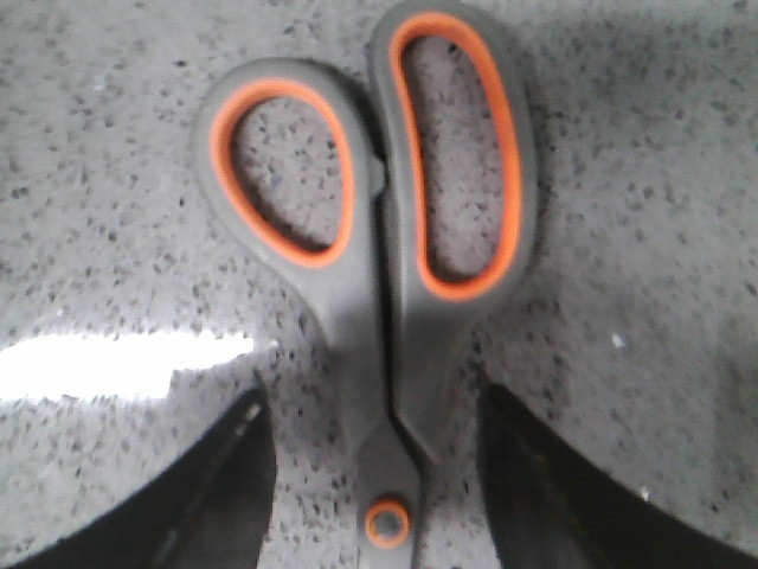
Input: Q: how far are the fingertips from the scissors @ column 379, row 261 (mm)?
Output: 38
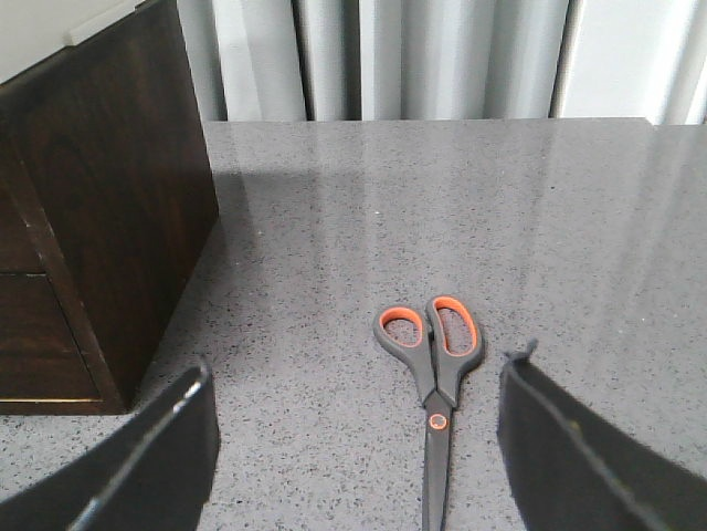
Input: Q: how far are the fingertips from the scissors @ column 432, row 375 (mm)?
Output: 247
